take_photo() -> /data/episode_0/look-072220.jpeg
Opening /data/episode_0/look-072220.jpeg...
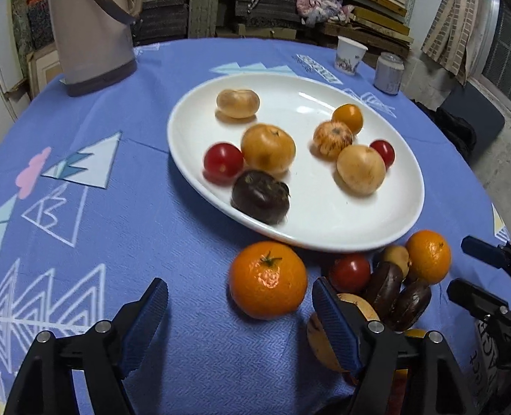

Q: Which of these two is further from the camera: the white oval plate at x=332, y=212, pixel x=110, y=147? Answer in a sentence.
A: Comparing pixel x=110, y=147 and the white oval plate at x=332, y=212, the more distant object is pixel x=110, y=147.
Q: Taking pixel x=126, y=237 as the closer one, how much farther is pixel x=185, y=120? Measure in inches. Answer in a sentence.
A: From the viewpoint, pixel x=185, y=120 is farther than pixel x=126, y=237 by approximately 1.8 inches.
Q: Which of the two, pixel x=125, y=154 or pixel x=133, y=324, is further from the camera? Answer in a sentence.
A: Comparing pixel x=133, y=324 and pixel x=125, y=154, the more distant object is pixel x=125, y=154.
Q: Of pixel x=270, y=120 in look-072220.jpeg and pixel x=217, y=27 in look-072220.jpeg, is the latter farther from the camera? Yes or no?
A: yes
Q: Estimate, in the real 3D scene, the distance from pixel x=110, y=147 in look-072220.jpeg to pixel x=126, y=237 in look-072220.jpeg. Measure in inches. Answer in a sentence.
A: The distance from pixel x=110, y=147 in look-072220.jpeg to pixel x=126, y=237 in look-072220.jpeg is 4.8 inches.
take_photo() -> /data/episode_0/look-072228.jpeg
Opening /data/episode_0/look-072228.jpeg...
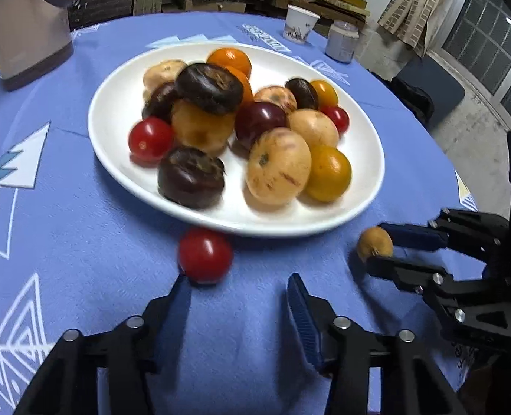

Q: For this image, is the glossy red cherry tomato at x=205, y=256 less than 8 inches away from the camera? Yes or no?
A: yes
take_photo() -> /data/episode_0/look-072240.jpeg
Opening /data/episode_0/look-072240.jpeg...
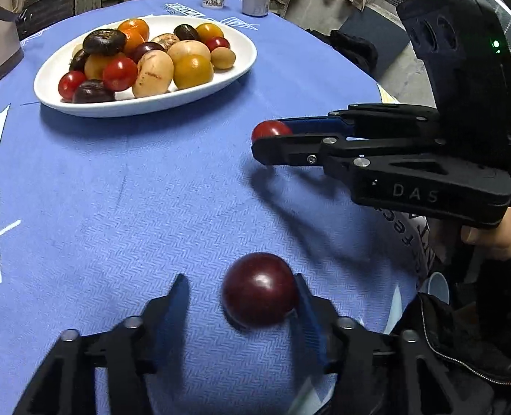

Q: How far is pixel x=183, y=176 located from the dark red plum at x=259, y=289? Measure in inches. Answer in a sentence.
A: The vector from pixel x=183, y=176 to the dark red plum at x=259, y=289 has a length of 3.8 inches.
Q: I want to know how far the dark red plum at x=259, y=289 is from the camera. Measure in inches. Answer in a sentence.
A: The camera depth at the dark red plum at x=259, y=289 is 3.9 inches.
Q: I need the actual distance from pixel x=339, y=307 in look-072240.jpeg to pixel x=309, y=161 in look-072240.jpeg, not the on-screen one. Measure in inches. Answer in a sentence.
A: The segment joining pixel x=339, y=307 in look-072240.jpeg and pixel x=309, y=161 in look-072240.jpeg has a length of 3.8 inches.
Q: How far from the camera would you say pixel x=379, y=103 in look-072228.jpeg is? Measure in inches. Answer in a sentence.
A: The distance from the camera to pixel x=379, y=103 in look-072228.jpeg comes out to 13.0 inches.
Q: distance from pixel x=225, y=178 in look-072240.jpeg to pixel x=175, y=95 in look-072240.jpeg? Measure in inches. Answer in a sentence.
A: Pixel x=225, y=178 in look-072240.jpeg and pixel x=175, y=95 in look-072240.jpeg are 2.9 inches apart.
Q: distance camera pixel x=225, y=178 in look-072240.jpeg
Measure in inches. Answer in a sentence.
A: The camera sees pixel x=225, y=178 in look-072240.jpeg at a depth of 6.4 inches.
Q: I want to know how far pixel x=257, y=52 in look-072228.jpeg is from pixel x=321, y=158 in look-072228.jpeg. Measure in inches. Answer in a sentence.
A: The 3D distance between pixel x=257, y=52 in look-072228.jpeg and pixel x=321, y=158 in look-072228.jpeg comes to 7.8 inches.
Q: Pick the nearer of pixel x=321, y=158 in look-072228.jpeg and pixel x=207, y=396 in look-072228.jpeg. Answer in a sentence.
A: Of pixel x=321, y=158 in look-072228.jpeg and pixel x=207, y=396 in look-072228.jpeg, the camera is closer to pixel x=207, y=396 in look-072228.jpeg.
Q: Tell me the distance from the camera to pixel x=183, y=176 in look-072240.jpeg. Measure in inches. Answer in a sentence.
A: The z-distance from the camera to pixel x=183, y=176 in look-072240.jpeg is 6.1 inches.
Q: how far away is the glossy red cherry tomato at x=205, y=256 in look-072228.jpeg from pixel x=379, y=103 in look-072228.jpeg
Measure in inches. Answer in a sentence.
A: The segment joining pixel x=379, y=103 in look-072228.jpeg and the glossy red cherry tomato at x=205, y=256 in look-072228.jpeg has a length of 15.3 inches.
